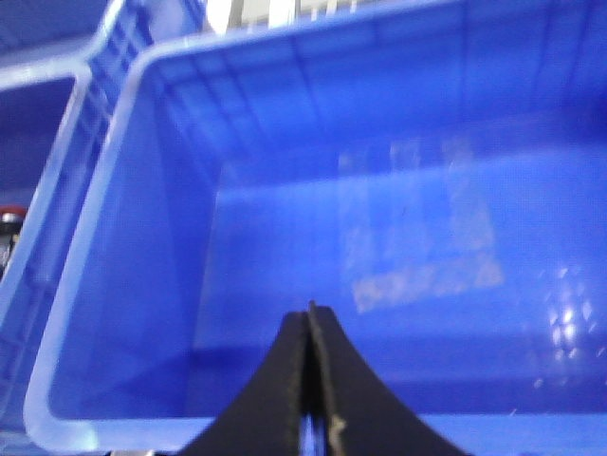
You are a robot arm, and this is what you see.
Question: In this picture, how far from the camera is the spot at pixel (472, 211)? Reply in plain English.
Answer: The camera is separated from the spot at pixel (472, 211) by 439 millimetres.

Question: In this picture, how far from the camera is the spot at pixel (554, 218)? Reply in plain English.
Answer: The camera is separated from the spot at pixel (554, 218) by 414 millimetres.

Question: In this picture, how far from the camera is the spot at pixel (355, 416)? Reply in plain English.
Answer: The camera is separated from the spot at pixel (355, 416) by 70 millimetres.

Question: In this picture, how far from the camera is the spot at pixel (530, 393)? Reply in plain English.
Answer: The camera is separated from the spot at pixel (530, 393) by 352 millimetres.

